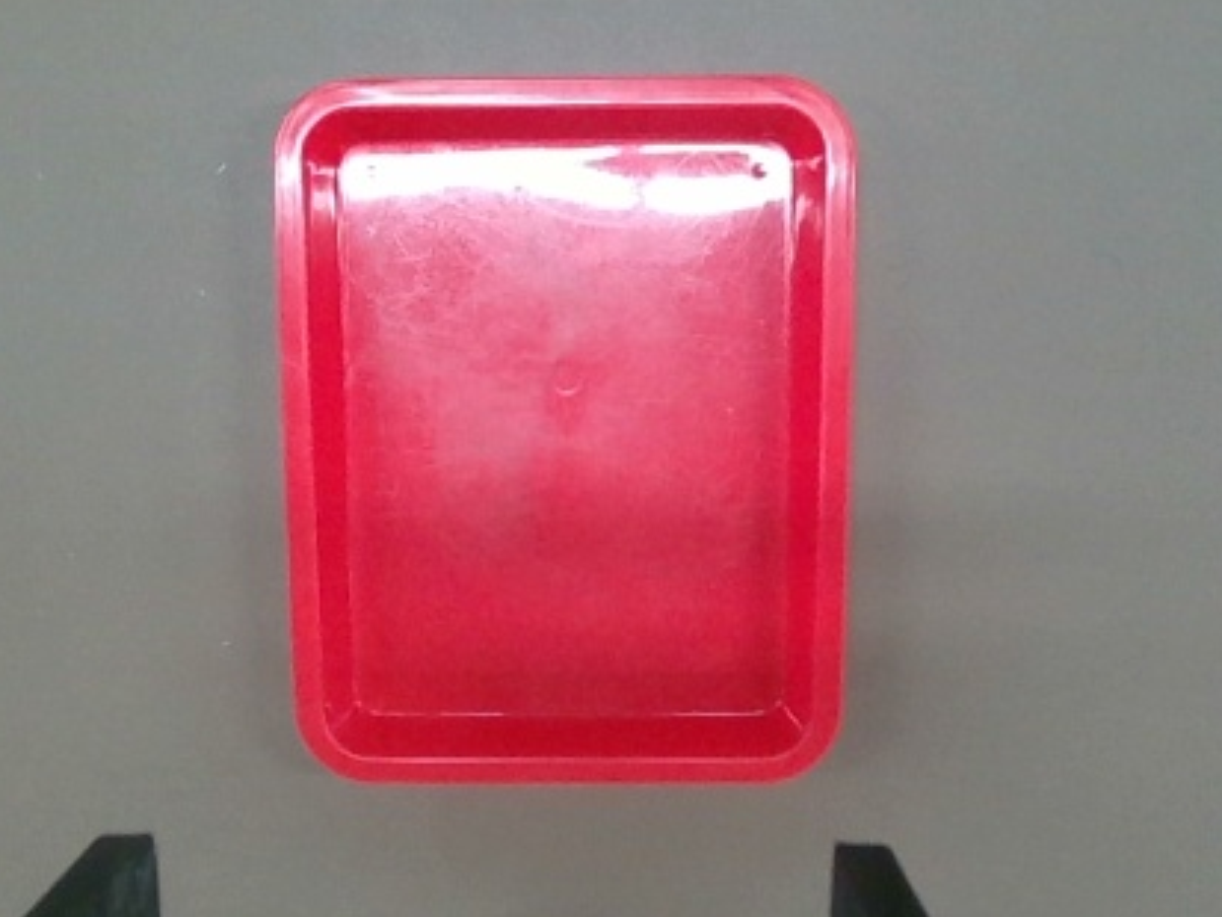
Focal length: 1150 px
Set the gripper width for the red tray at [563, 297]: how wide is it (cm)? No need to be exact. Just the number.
26

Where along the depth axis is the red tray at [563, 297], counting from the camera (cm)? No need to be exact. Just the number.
55

